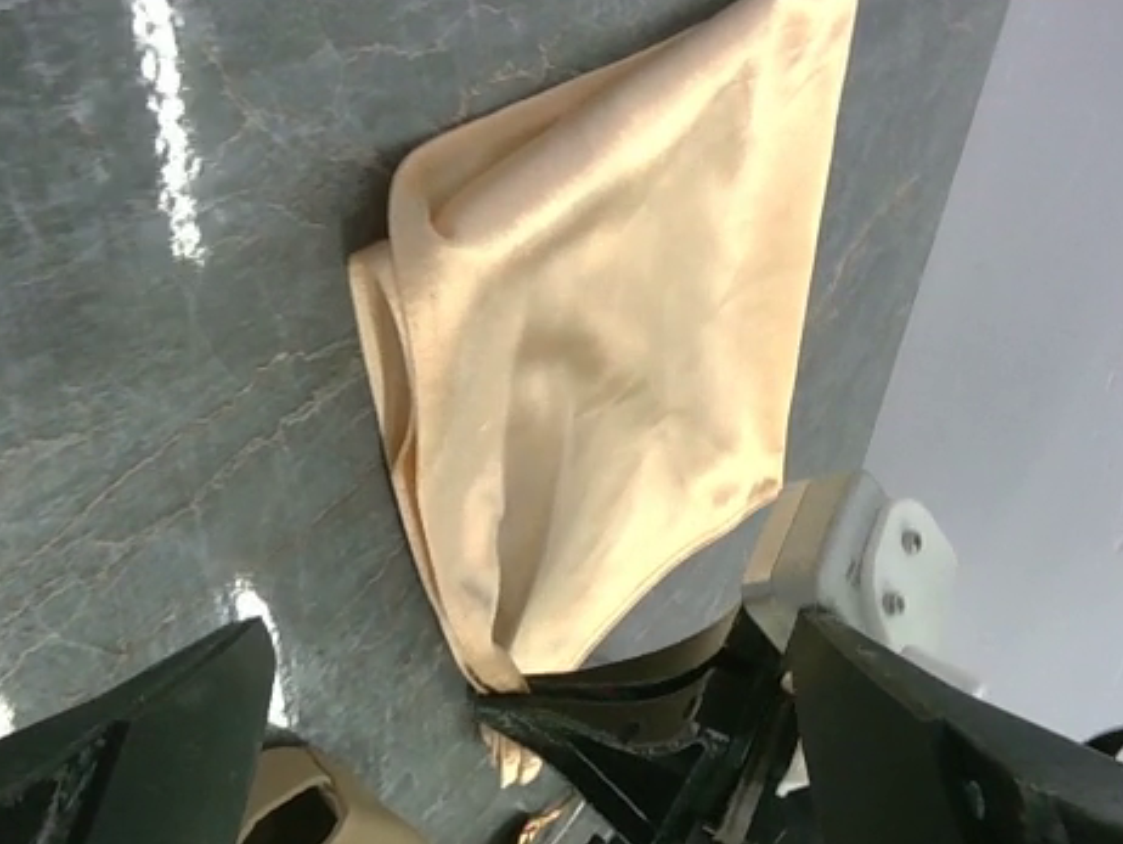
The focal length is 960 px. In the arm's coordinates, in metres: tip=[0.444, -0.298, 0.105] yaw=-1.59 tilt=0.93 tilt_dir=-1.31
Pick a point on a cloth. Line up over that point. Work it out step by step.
Cloth: at (582, 295)
Spot straight below the gripper: (165, 433)
Offset right in the picture ≈ 0.139 m
Offset up in the picture ≈ -0.019 m, after correcting for the viewing angle (in raw pixels, the point is above the landing spot)
Picture right, in the arm's axes = (cos(yaw), sin(yaw)) = (cos(-1.59), sin(-1.59)) = (-0.019, -1.000)
Picture up, in the arm's axes = (-sin(yaw), cos(yaw)) = (1.000, -0.019)
Move = offset right * picture right + offset up * picture up = 0.139 * (-0.019, -1.000) + (-0.019) * (1.000, -0.019) = (-0.022, -0.139) m
New position = tip + move = (0.444, -0.298) + (-0.022, -0.139) = (0.422, -0.437) m
Distance to move = sqrt((-0.022)^2 + (-0.139)^2) = 0.141 m
Lined up before the move (within 0.02 m)? 0.141 >= 0.02, so no
